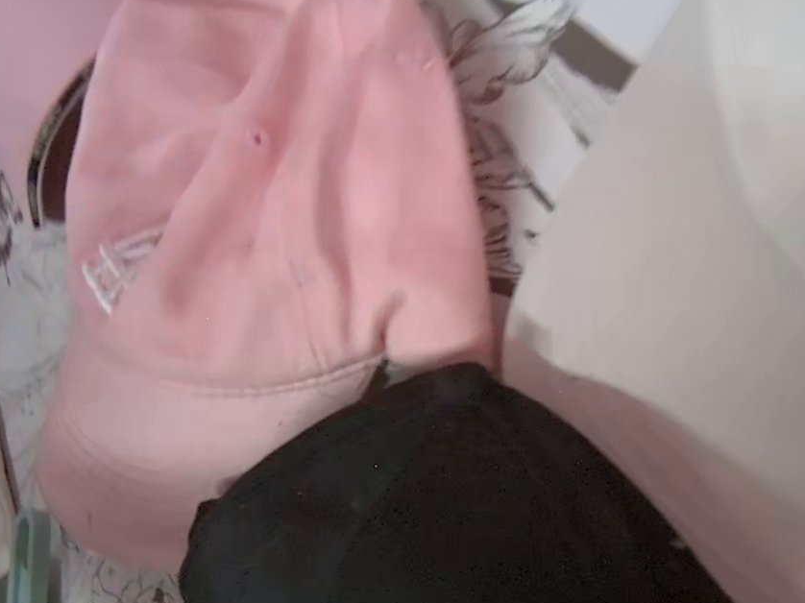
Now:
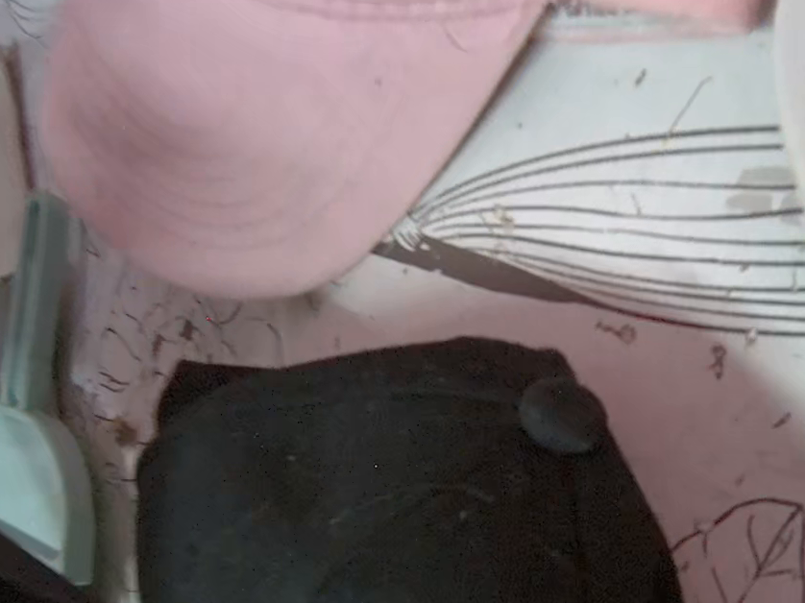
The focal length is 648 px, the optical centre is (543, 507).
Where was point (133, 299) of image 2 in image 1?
[110, 579]
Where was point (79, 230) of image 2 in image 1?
[59, 532]
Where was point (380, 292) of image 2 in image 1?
hidden
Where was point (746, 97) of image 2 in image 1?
hidden
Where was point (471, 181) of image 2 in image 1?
hidden
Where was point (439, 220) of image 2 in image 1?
hidden
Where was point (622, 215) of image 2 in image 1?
hidden
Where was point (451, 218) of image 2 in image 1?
hidden
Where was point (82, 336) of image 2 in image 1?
out of view
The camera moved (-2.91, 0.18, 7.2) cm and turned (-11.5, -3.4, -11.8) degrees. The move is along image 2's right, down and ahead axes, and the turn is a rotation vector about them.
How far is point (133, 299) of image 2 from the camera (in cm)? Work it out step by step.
Same point in image 1: (110, 579)
Lens distortion: small, but non-square pixels can throw off triangulation
Estimated depth ~ 23.7 cm
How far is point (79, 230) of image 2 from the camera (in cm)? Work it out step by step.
Same point in image 1: (59, 532)
Lens distortion: small, but non-square pixels can throw off triangulation
Estimated depth ~ 25.6 cm
